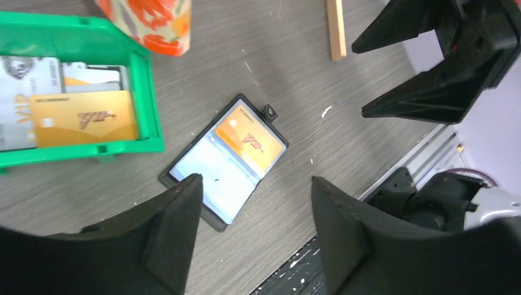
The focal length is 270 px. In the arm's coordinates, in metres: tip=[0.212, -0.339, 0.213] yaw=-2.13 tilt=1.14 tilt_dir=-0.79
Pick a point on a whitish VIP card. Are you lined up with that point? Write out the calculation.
Whitish VIP card: pixel (29, 74)
Going straight down, the gripper lands at: (184, 194)
Gap right in the picture: about -0.155 m
Gap up in the picture: about 0.106 m
Picture right, in the arm's axes = (cos(yaw), sin(yaw)) = (cos(-2.13), sin(-2.13)) = (-0.531, -0.848)
Picture up, in the arm's axes = (-sin(yaw), cos(yaw)) = (0.848, -0.531)
Move = gap right * picture right + gap up * picture up = -0.155 * (-0.531, -0.848) + 0.106 * (0.848, -0.531) = (0.172, 0.075) m
New position = tip + move = (0.212, -0.339) + (0.172, 0.075) = (0.384, -0.264) m
Length of the move = sqrt(0.172^2 + 0.075^2) = 0.188 m
Lined up (within 0.02 m)? 0.188 >= 0.02, so no
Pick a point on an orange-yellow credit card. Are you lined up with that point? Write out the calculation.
Orange-yellow credit card: pixel (82, 118)
Going straight down, the gripper lands at: (184, 194)
Gap right in the picture: about -0.109 m
Gap up in the picture: about 0.071 m
Picture right, in the arm's axes = (cos(yaw), sin(yaw)) = (cos(-2.13), sin(-2.13)) = (-0.531, -0.848)
Picture up, in the arm's axes = (-sin(yaw), cos(yaw)) = (0.848, -0.531)
Move = gap right * picture right + gap up * picture up = -0.109 * (-0.531, -0.848) + 0.071 * (0.848, -0.531) = (0.118, 0.055) m
New position = tip + move = (0.212, -0.339) + (0.118, 0.055) = (0.330, -0.284) m
Length of the move = sqrt(0.118^2 + 0.055^2) = 0.130 m
Lined up (within 0.02 m)? 0.130 >= 0.02, so no
